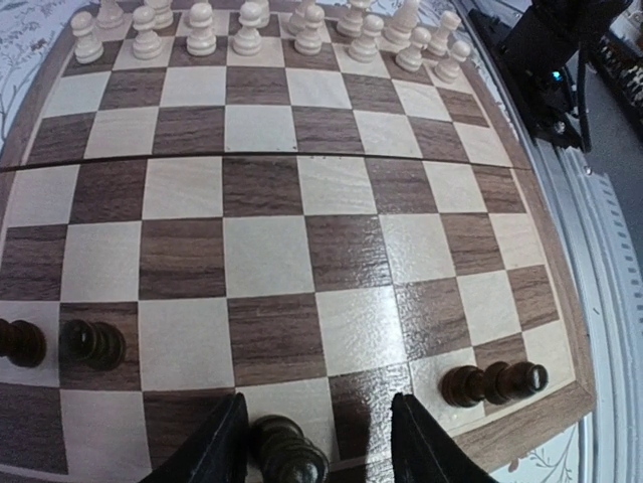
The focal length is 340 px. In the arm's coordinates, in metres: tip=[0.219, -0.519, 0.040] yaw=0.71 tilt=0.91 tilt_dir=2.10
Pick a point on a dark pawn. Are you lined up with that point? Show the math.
Dark pawn: pixel (286, 457)
Spot straight below the gripper: (313, 408)
Offset right in the image ≈ -0.012 m
Offset up in the image ≈ -0.012 m
Image right, in the arm's axes = (cos(yaw), sin(yaw)) = (cos(0.71), sin(0.71)) = (0.758, 0.652)
Image up, in the arm's axes = (-sin(yaw), cos(yaw)) = (-0.652, 0.758)
Move = offset right * image right + offset up * image up = -0.012 * (0.758, 0.652) + (-0.012) * (-0.652, 0.758) = (-0.001, -0.017) m
New position = tip + move = (0.219, -0.519) + (-0.001, -0.017) = (0.218, -0.536) m
Distance to move = sqrt((-0.001)^2 + (-0.017)^2) = 0.017 m
Lined up (within 0.02 m)? 0.017 < 0.02, so yes
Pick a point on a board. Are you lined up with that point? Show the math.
Board: pixel (308, 235)
Spot straight below the gripper: (313, 408)
Offset right in the image ≈ -0.003 m
Offset up in the image ≈ 0.061 m
Image right, in the arm's axes = (cos(yaw), sin(yaw)) = (cos(0.71), sin(0.71)) = (0.758, 0.652)
Image up, in the arm's axes = (-sin(yaw), cos(yaw)) = (-0.652, 0.758)
Move = offset right * image right + offset up * image up = -0.003 * (0.758, 0.652) + 0.061 * (-0.652, 0.758) = (-0.042, 0.044) m
New position = tip + move = (0.219, -0.519) + (-0.042, 0.044) = (0.177, -0.475) m
Distance to move = sqrt((-0.042)^2 + 0.044^2) = 0.061 m
Lined up (within 0.02 m)? 0.061 >= 0.02, so no
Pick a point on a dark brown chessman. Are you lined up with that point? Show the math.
Dark brown chessman: pixel (467, 384)
Spot straight below the gripper: (313, 408)
Offset right in the image ≈ 0.051 m
Offset up in the image ≈ 0.005 m
Image right, in the arm's axes = (cos(yaw), sin(yaw)) = (cos(0.71), sin(0.71)) = (0.758, 0.652)
Image up, in the arm's axes = (-sin(yaw), cos(yaw)) = (-0.652, 0.758)
Move = offset right * image right + offset up * image up = 0.051 * (0.758, 0.652) + 0.005 * (-0.652, 0.758) = (0.035, 0.037) m
New position = tip + move = (0.219, -0.519) + (0.035, 0.037) = (0.254, -0.482) m
Distance to move = sqrt(0.035^2 + 0.037^2) = 0.051 m
Lined up (within 0.02 m)? 0.051 >= 0.02, so no
